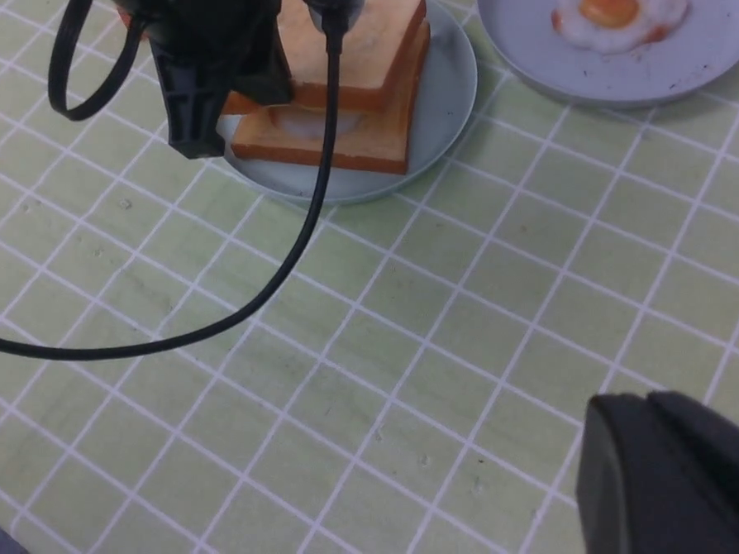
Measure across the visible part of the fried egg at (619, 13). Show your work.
True size ≈ 8.1 cm
Edges: (558, 0), (678, 26)
Size in the image = √((678 − 558)² + (26 − 0)²) = 123 px
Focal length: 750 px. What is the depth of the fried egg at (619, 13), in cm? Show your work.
Distance from the camera = focal length × true size ÷ size in the image = 750 × 8.1 ÷ 123 = 49.4 cm
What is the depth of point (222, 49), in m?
0.358
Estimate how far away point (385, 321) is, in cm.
44.4
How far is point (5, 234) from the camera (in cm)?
50.8
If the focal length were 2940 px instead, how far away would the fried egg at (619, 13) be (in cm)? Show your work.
Distance from the camera = focal length × true size ÷ size in the image = 2940 × 8.1 ÷ 123 = 193.6 cm
